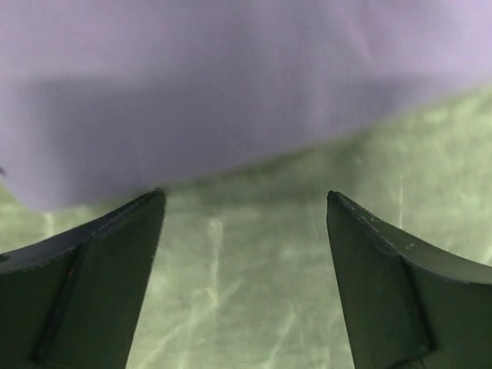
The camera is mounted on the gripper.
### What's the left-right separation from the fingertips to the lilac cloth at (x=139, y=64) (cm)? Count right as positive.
-4

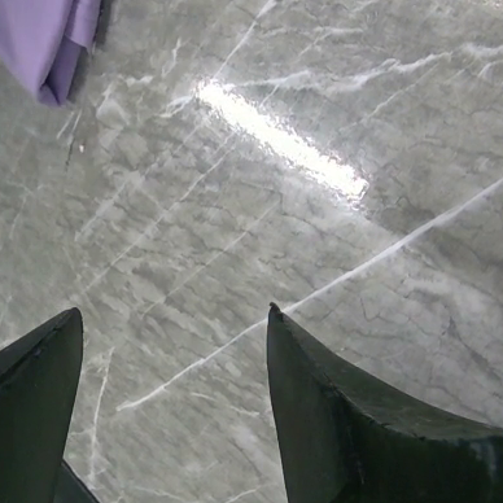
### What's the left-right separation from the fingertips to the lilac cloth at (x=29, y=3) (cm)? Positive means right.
-8

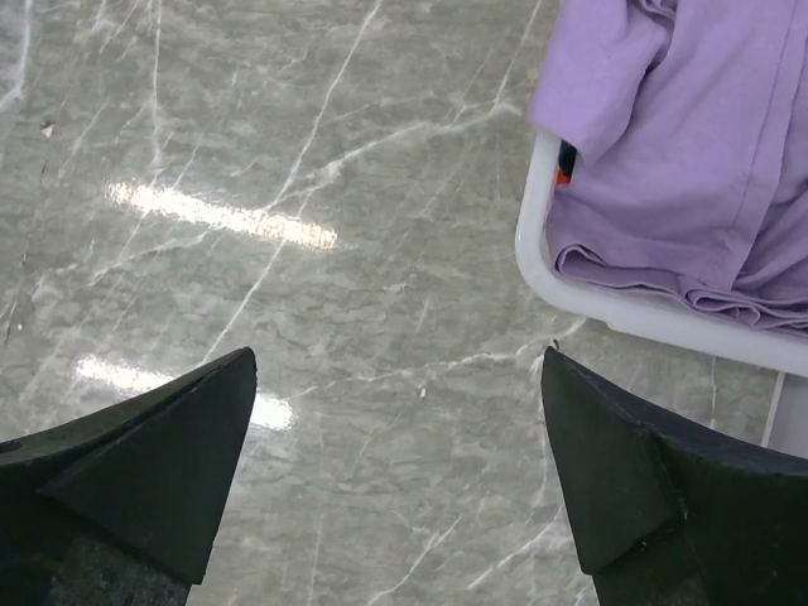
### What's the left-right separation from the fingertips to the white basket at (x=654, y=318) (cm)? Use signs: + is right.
14

